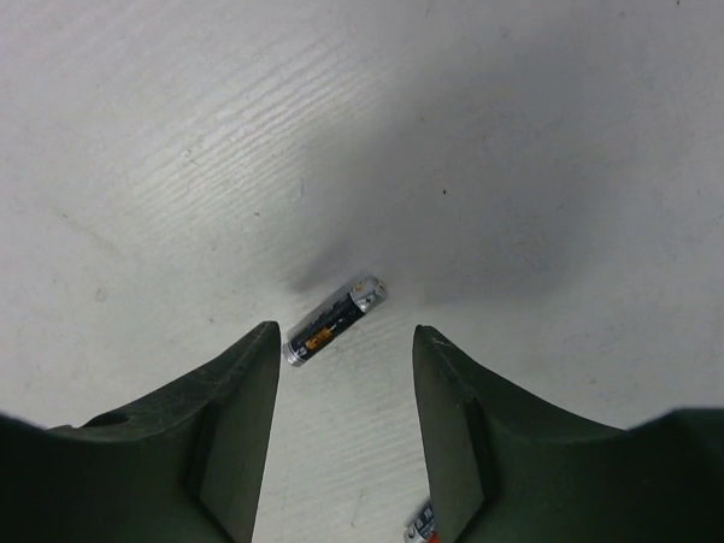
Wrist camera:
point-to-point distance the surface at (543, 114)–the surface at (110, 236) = 14.3 centimetres
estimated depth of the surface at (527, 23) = 12.7 centimetres
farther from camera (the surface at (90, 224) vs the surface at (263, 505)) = the surface at (263, 505)
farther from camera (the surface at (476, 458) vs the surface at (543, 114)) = the surface at (543, 114)
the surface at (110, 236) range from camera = 15.8 centimetres
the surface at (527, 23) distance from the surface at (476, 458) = 11.3 centimetres
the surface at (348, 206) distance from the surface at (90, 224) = 8.7 centimetres
